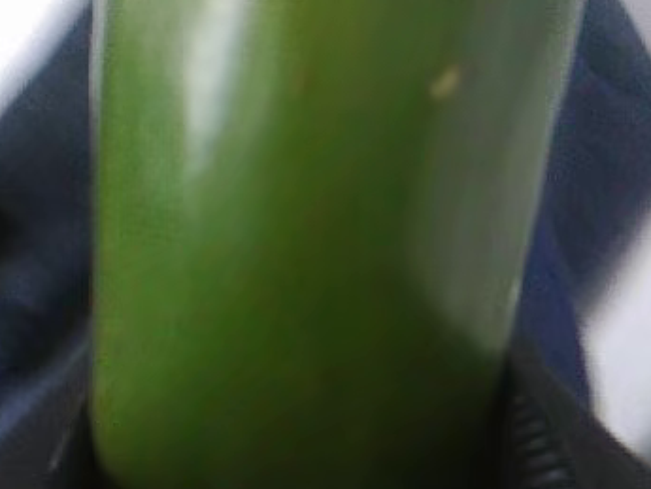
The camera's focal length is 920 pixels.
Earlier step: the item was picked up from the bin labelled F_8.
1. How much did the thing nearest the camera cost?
The photo can't show its price.
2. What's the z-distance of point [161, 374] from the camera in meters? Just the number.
0.083
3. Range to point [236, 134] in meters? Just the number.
0.073
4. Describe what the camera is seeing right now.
A smooth, shiny green object fills most of the view, very close to the camera and blurry. Dark navy and black material is behind it, with pale areas near the edges. A dark ridged part shows at the lower right.
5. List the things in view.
Large green object, dark navy material, dark ridged part, pale background
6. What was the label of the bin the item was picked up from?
F_8
